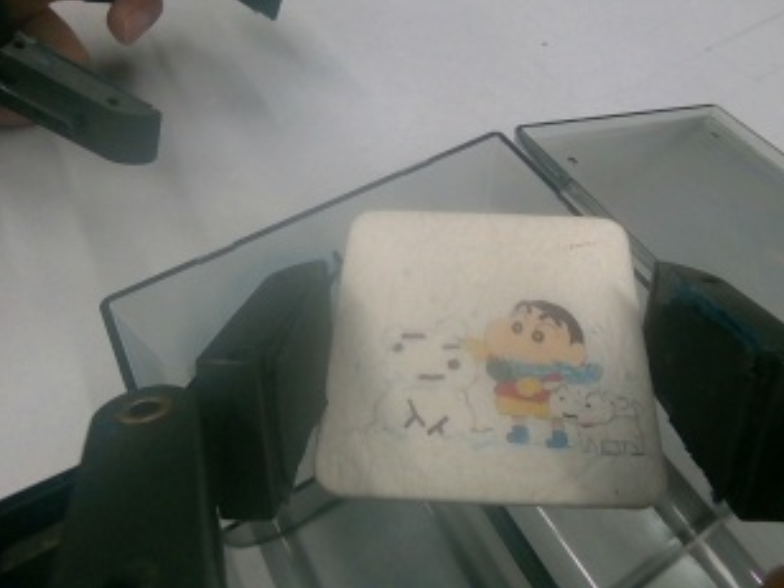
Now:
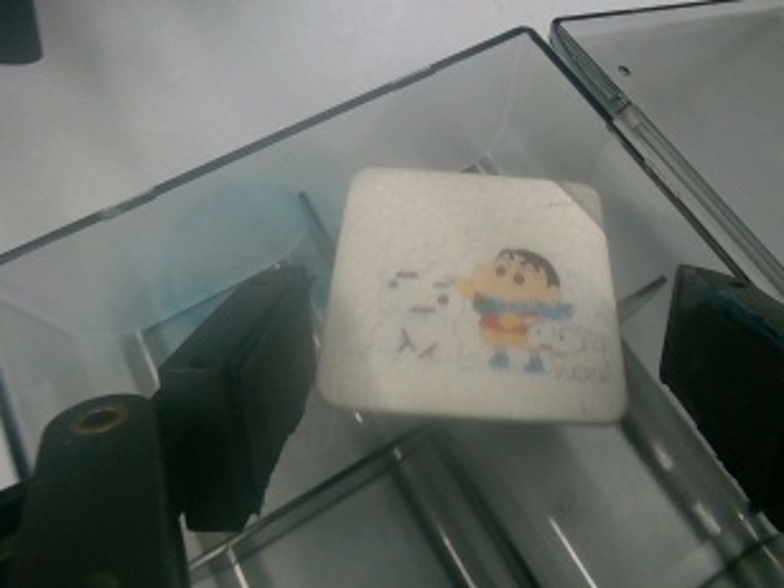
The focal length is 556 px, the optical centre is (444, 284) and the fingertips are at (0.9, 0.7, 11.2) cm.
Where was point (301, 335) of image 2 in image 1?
[325, 336]
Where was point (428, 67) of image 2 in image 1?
[425, 160]
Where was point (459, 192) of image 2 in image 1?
[469, 235]
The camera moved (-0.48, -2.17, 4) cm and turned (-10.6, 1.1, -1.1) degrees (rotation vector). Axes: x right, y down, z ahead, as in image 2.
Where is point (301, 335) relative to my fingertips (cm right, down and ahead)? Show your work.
Match in image 1: (325, 336)
Lens distortion: small
With the camera's turn undone = (325, 336) rotated by (10.6, -1.1, 1.1) degrees = (314, 230)
Parallax in y = 230 − 335 = -105 px
Pixels from centre = 230 − 284 = -54 px
Depth = (focal length × move down − pixels from centre × move ahead) / parallax = (556 × (-2.17) − (-54) × 4) / (-105) = (-1206.52 − (-216)) / (-105) = -990.52 / (-105) = 9.4 cm
Right of the camera = (x − centre x) × depth / focal length = (301 − 444) × 9.4 / 556 = -2.4 cm
Down from the camera = (y − centre y) × depth / focal length = (335 − 284) × 9.4 / 556 = 0.9 cm
Offset = (right, down, depth) − fingertips = (-2.4, 0.9, 9.4) − (0.9, 0.7, 11.2) = (-3.3, 0.2, -1.8) cm
If I closed now, would that point be between the fingertips? maybe
